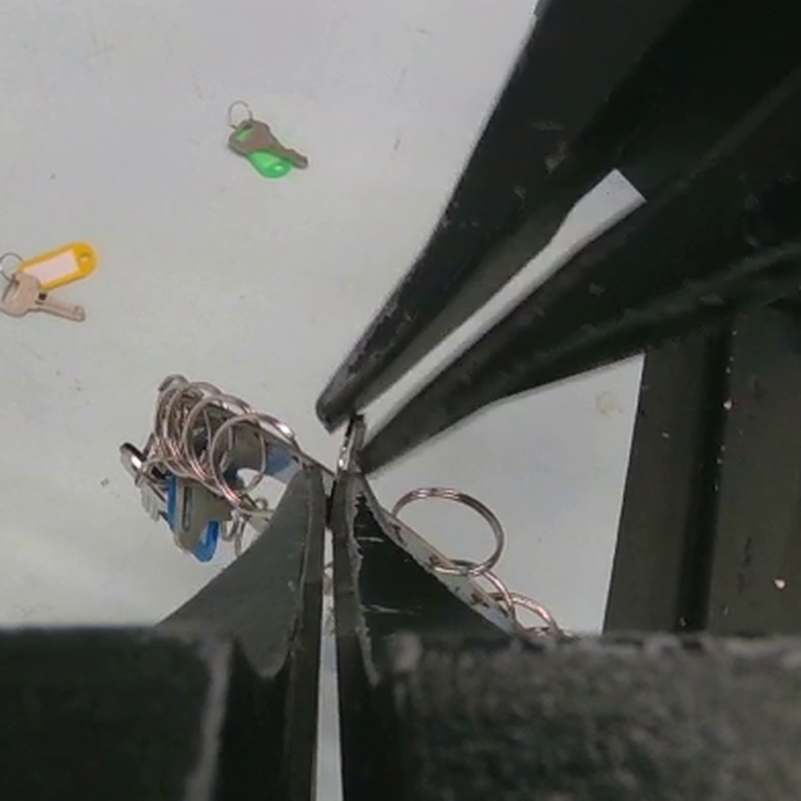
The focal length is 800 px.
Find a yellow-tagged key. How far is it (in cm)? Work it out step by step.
Pixel: (66, 266)
Endpoints: (33, 277), (94, 254)
Size in pixels = √((94 - 33)² + (277 - 254)²) = 65 px
Real size ≈ 3.7 cm
Distance = focal length · real size / size in pixels = 800 · 3.7 / 65 = 45.5 cm
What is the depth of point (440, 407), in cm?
13.3
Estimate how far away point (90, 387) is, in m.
0.43
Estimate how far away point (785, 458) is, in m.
0.39
